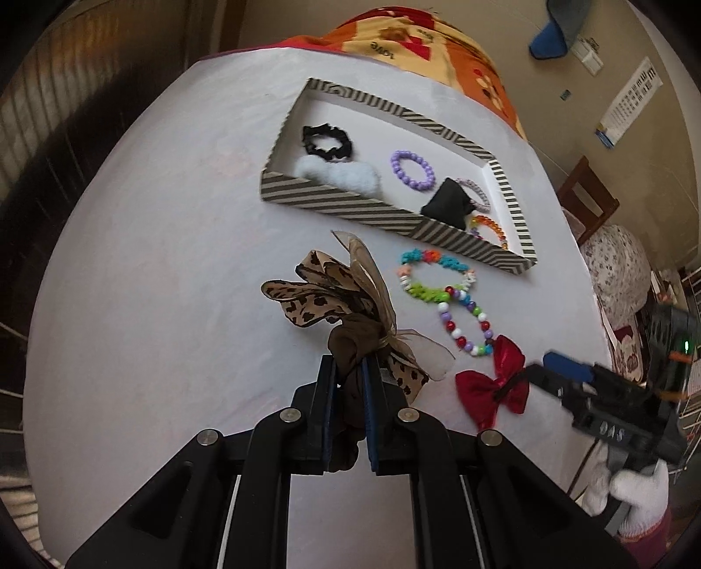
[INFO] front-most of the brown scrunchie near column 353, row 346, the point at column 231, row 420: The brown scrunchie near column 353, row 346.
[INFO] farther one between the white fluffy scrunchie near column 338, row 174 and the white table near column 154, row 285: The white fluffy scrunchie.
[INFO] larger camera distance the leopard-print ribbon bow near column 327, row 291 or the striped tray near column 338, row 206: The striped tray.
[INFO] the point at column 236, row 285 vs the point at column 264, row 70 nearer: The point at column 236, row 285.
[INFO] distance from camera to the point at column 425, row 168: 32.5 centimeters.
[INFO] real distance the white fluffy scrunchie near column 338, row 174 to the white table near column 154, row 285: 17.4 centimeters.
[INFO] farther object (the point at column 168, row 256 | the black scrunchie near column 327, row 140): The black scrunchie near column 327, row 140.
